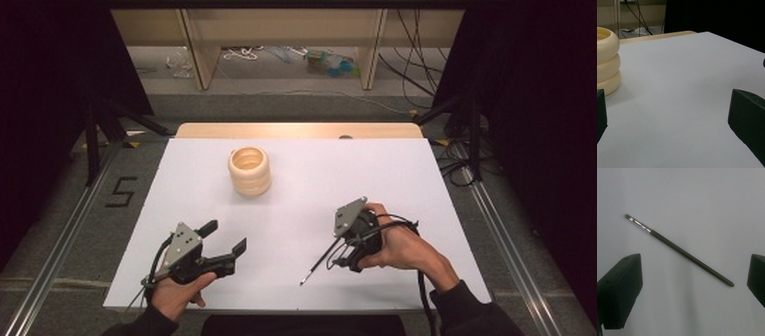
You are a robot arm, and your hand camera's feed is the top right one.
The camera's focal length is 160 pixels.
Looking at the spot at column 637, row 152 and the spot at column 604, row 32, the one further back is the spot at column 604, row 32.
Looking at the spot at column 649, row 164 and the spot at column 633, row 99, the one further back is the spot at column 633, row 99.
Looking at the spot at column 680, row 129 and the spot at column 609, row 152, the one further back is the spot at column 680, row 129.
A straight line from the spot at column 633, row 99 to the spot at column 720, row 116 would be 15 centimetres long.
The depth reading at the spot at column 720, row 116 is 28 centimetres.
